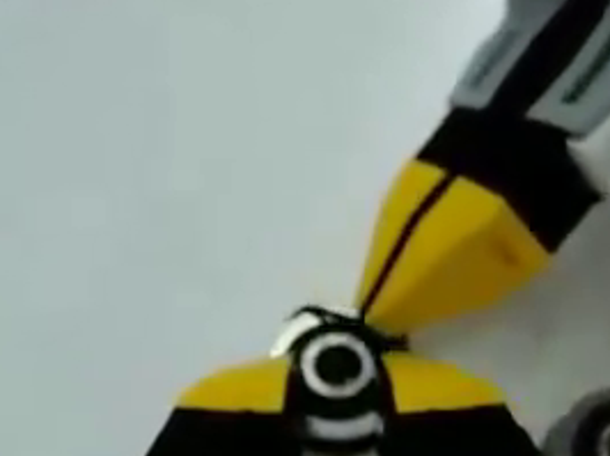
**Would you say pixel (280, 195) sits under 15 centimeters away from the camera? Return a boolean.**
false

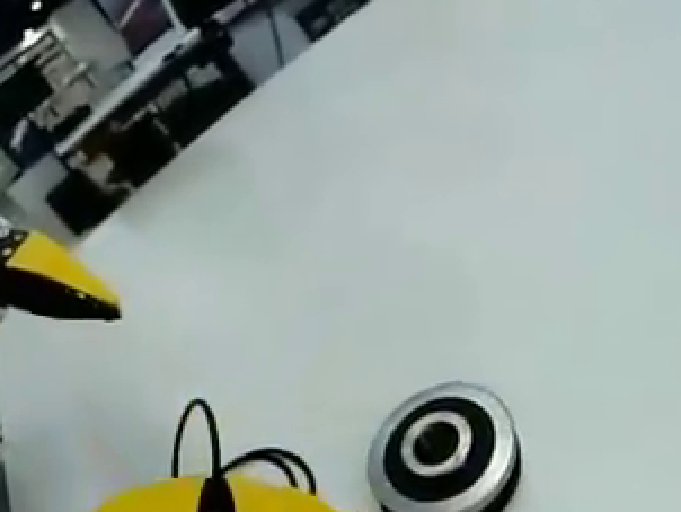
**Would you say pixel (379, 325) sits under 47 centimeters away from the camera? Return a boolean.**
true

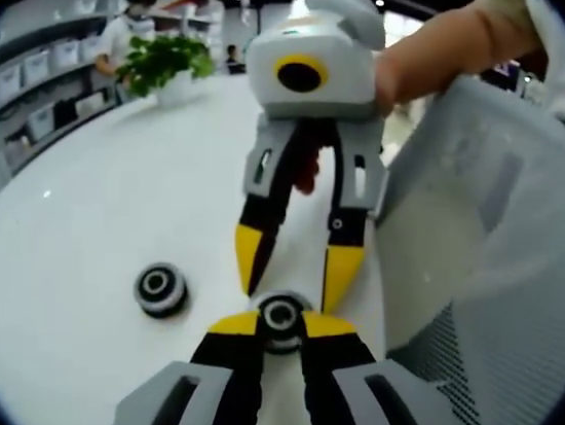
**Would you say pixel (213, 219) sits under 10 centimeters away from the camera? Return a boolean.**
false

